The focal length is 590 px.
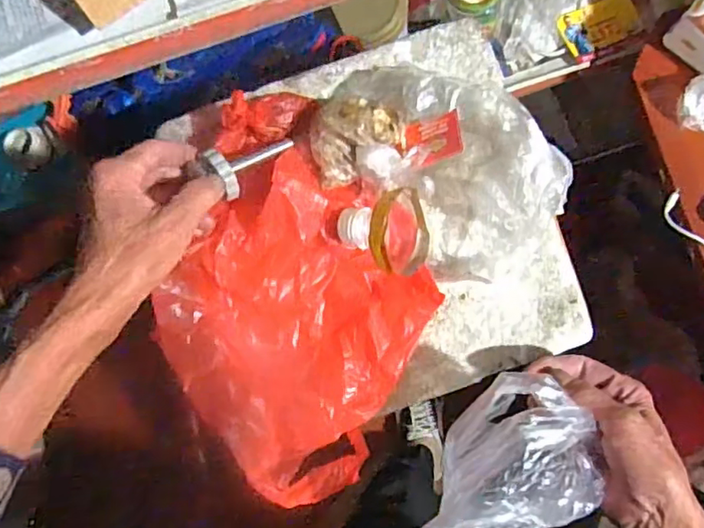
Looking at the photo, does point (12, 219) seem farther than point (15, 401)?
Yes

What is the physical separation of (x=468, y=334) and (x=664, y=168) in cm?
37.1

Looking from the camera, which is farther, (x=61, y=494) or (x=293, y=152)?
(x=61, y=494)

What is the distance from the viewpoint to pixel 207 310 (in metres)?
0.465

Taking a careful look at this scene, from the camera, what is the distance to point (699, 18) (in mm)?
603

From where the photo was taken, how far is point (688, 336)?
815 millimetres

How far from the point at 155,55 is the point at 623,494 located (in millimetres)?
450

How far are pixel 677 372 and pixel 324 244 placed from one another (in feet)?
2.145

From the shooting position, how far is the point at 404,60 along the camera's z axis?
0.481 metres

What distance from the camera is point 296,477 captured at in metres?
0.459

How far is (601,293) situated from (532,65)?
425 millimetres

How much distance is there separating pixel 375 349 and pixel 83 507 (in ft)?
1.146

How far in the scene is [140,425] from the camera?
615 mm

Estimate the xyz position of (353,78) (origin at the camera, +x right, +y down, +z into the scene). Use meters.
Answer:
(0.003, -0.152, 0.485)

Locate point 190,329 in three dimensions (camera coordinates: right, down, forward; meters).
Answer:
(-0.118, 0.049, 0.455)

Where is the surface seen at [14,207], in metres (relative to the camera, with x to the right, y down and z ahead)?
(-0.418, -0.071, 0.789)

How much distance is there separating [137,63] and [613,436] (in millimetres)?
429

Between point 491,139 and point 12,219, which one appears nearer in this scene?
point 491,139

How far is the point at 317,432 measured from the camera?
0.436m

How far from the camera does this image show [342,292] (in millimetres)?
462

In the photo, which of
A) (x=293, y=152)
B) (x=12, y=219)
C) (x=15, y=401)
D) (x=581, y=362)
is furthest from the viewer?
(x=12, y=219)

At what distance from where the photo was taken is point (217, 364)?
0.455m

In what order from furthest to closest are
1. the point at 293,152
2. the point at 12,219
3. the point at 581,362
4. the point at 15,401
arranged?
1. the point at 12,219
2. the point at 293,152
3. the point at 581,362
4. the point at 15,401
